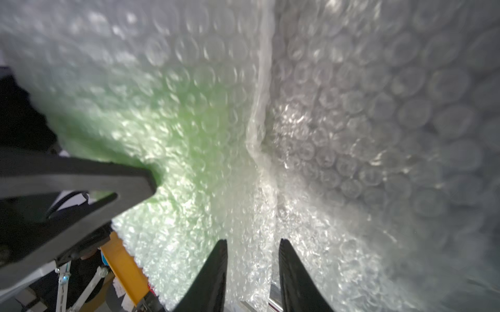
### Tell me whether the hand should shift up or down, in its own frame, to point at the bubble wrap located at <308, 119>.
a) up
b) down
a) up

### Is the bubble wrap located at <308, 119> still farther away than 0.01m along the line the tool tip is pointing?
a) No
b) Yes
b) Yes

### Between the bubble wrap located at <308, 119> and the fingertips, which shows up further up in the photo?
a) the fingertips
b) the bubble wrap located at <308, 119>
b) the bubble wrap located at <308, 119>

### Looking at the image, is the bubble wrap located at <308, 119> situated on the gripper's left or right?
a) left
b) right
b) right

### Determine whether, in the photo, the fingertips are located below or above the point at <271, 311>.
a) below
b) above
b) above

